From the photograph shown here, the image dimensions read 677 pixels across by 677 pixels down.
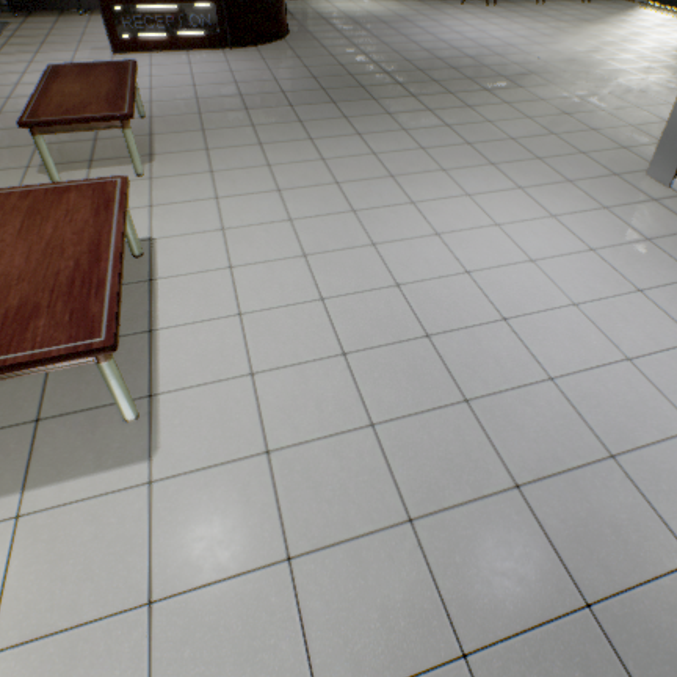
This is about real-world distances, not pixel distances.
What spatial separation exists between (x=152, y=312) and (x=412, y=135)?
10.9 ft

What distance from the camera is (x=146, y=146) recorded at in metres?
4.86

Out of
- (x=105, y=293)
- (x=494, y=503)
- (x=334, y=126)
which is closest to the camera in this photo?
(x=494, y=503)

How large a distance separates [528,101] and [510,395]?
479cm

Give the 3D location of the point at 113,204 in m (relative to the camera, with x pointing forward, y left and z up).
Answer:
(2.94, 1.26, 0.77)

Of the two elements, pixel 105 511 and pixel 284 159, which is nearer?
pixel 105 511

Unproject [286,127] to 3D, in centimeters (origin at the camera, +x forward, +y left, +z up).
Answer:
(519, 52, 220)

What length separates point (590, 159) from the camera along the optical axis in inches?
180

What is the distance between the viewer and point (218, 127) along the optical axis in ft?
17.1

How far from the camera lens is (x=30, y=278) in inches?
96.2

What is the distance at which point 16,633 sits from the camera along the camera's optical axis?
1.85m

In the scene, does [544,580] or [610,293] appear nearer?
[544,580]

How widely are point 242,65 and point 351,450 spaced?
639cm

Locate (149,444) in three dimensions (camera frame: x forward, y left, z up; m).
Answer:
(2.39, 0.85, -0.48)

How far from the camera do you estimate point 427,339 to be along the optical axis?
2840 millimetres

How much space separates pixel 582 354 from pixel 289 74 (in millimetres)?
5626

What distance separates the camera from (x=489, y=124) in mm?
5241

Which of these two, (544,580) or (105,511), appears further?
(105,511)

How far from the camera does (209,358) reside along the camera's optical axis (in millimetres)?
2784

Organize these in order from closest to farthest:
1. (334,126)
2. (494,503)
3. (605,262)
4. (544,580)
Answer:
(544,580) → (494,503) → (605,262) → (334,126)

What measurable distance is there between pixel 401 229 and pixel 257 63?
4683 mm

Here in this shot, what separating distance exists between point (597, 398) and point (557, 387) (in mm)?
204

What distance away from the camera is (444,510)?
2095 millimetres
